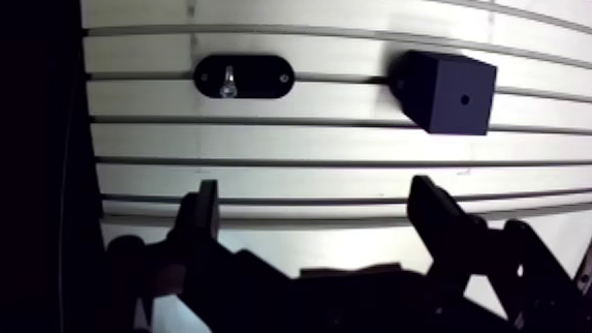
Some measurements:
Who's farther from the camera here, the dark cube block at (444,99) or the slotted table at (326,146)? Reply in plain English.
From the camera's viewpoint, the farther of the dark cube block at (444,99) and the slotted table at (326,146) is the slotted table.
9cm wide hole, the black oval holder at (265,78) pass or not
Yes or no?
yes
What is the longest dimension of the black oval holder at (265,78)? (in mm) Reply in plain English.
At its longest, the black oval holder at (265,78) measures roughly 107mm.
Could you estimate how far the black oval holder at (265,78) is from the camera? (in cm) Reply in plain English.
The distance between the lens and the black oval holder at (265,78) is 40.1cm.
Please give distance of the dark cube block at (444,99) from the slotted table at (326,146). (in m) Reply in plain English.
Straight-line distance, the dark cube block at (444,99) to the slotted table at (326,146): 0.146m.
